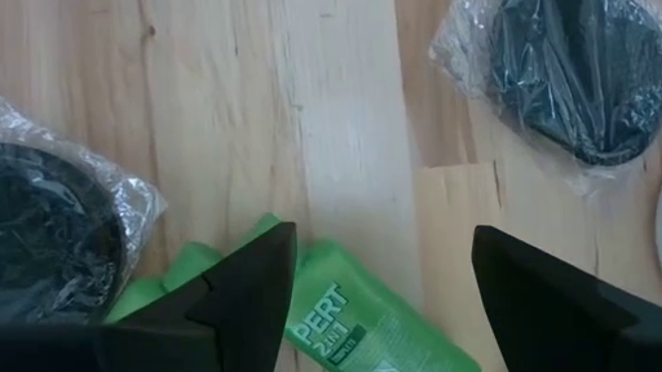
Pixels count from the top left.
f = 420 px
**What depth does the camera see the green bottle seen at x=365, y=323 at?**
It's 0.144 m away.

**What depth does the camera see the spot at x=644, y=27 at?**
It's 0.182 m away.

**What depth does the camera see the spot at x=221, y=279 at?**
It's 0.073 m away.

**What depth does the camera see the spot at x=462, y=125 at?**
It's 0.179 m away.

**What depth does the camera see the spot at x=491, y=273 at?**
It's 0.093 m away.

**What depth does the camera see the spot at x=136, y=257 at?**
It's 0.155 m away.

